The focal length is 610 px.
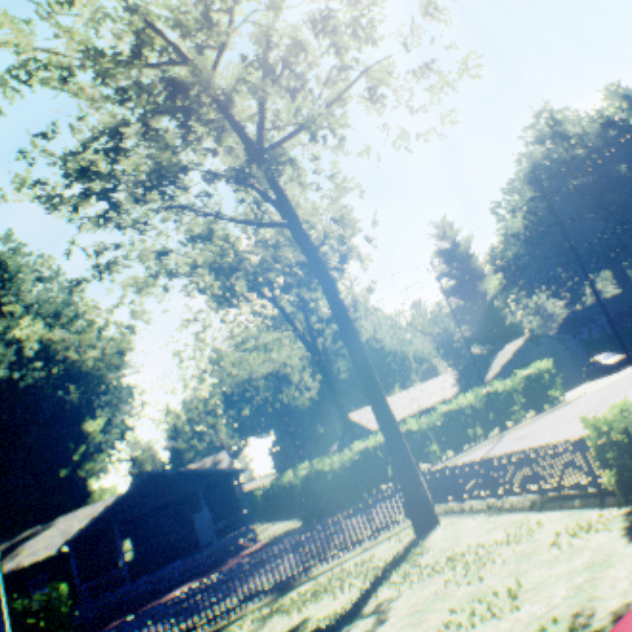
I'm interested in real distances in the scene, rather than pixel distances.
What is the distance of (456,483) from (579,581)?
11494mm

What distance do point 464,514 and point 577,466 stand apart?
5718mm

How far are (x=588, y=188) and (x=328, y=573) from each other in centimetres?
6442

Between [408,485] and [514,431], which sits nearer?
[408,485]

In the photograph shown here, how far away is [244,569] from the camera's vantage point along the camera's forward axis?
2182cm

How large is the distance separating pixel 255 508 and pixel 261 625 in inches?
2442

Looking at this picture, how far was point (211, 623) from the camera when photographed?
70.0ft

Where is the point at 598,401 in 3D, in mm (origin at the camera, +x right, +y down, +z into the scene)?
(15401, 4572, 32589)

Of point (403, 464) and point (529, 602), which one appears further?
point (403, 464)

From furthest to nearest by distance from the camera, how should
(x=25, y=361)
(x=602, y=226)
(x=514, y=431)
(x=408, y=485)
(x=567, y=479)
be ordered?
(x=602, y=226) → (x=25, y=361) → (x=514, y=431) → (x=408, y=485) → (x=567, y=479)

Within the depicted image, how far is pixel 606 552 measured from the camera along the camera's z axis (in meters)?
10.4

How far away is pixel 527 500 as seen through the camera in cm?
1702

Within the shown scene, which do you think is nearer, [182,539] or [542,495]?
[542,495]

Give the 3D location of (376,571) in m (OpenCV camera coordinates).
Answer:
(1.74, 6.36, 17.23)

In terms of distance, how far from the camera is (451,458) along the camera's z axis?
38276 mm

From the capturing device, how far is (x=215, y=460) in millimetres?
53408

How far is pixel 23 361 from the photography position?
57.0 meters

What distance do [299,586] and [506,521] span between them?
7.76 metres

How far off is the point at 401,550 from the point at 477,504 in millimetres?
2867

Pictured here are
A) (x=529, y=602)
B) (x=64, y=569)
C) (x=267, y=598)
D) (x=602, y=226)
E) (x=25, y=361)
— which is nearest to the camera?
(x=529, y=602)

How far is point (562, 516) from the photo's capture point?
13939 mm

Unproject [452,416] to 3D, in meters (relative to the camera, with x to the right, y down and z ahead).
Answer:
(9.45, 6.51, 42.19)

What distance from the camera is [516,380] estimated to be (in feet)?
142
